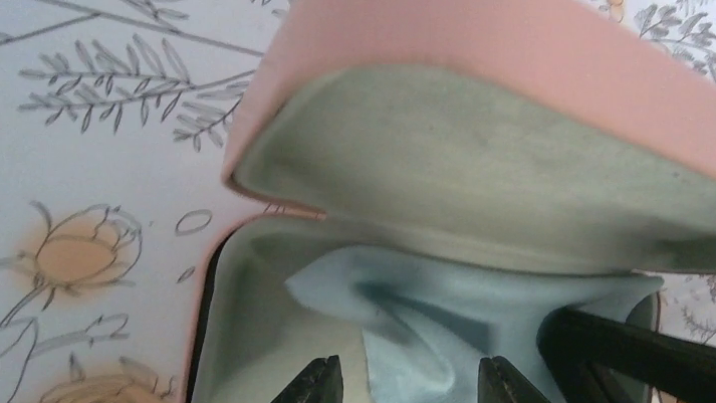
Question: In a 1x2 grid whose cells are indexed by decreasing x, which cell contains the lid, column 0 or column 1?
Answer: column 0

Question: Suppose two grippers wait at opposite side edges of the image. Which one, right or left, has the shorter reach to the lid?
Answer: right

